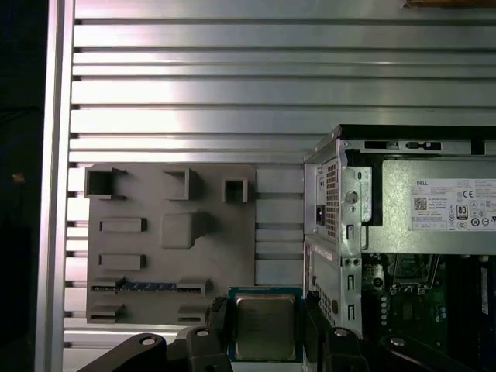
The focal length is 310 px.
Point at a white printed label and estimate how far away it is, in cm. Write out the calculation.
Pixel: (453, 204)
Opposite edges: (452, 178), (452, 230)
Apparent size = 230 − 178 = 52 px
Real size ≈ 4.2 cm
Depth = focal length × real size / apparent size = 310 × 4.2 / 52 = 25.0 cm
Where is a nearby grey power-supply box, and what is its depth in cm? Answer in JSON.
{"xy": [434, 241], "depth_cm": 24.6}
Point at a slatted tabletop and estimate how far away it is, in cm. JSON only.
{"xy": [194, 93], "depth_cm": 41.8}
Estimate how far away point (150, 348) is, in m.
0.10
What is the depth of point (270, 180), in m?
0.41
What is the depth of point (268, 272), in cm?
40.3
